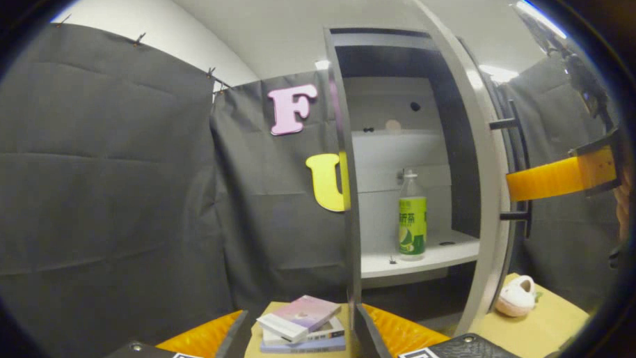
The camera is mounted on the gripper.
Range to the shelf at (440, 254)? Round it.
0.46 m
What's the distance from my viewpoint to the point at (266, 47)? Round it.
2.16 m
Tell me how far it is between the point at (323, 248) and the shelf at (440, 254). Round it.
0.64 m
